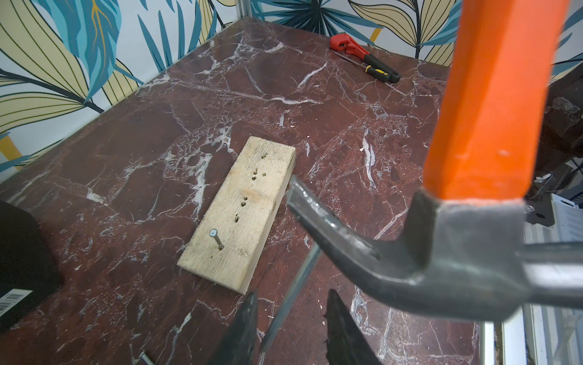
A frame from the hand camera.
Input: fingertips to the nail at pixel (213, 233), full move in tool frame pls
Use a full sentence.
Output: The TCP reaches the nail at pixel (213, 233) after a tool-frame translation of 77 mm left, 48 mm down and 98 mm forward.
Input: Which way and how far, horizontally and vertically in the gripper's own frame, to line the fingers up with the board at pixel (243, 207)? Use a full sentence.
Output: In the gripper's frame, pointing the fingers straight at the board at pixel (243, 207) calls for a shift of 62 mm left and 63 mm down.
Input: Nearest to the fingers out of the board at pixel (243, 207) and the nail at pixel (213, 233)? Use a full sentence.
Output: Of the board and the nail at pixel (213, 233), the manipulator's fingertips sit nearer to the nail.
